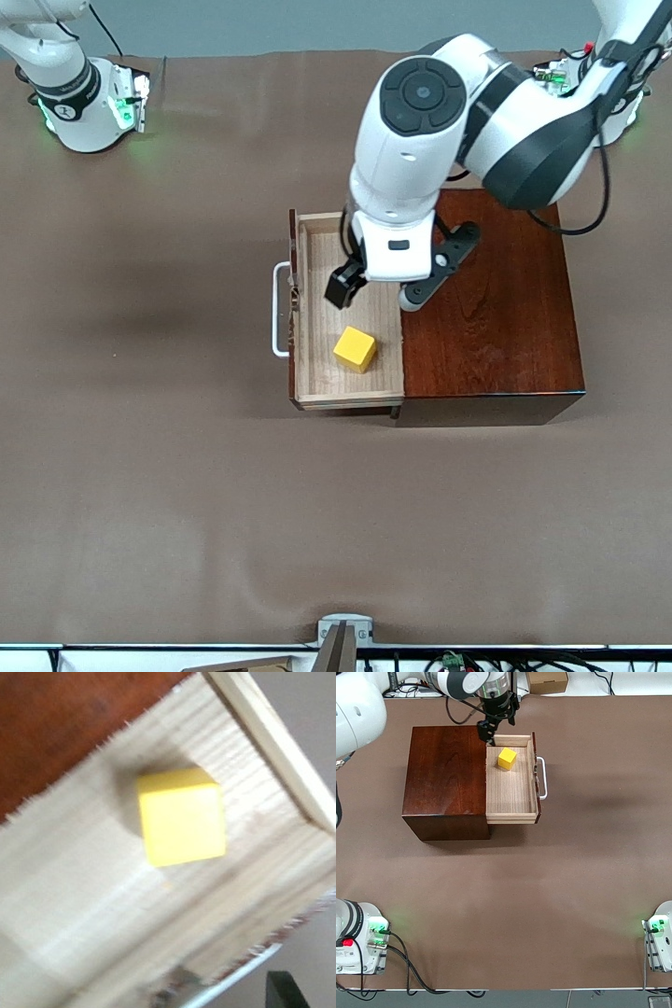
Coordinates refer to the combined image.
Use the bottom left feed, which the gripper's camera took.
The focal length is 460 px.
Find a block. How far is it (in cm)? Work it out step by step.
Pixel: (180, 816)
Edges: (139, 822), (223, 810)
Apparent size = √((223 - 139)² + (822 - 810)²) = 85 px
Real size ≈ 5.2 cm
Distance from the camera = focal length × real size / apparent size = 460 × 5.2 / 85 = 28.1 cm
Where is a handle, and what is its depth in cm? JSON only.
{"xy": [201, 999], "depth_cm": 30.9}
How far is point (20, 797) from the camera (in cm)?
22.8
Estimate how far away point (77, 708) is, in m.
0.22
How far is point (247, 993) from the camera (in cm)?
51.2
